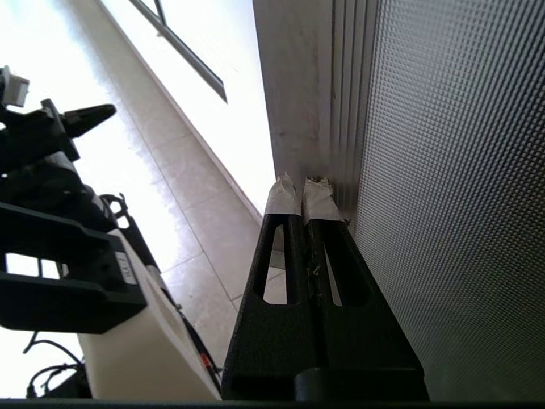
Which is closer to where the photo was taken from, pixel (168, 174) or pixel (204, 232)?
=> Pixel (204, 232)
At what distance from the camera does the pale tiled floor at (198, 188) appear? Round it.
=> 199 cm
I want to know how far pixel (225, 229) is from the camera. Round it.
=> 177 cm
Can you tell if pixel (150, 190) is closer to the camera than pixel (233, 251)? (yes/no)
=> No
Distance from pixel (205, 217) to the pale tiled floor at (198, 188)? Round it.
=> 22 cm
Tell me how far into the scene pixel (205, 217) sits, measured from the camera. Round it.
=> 185 cm
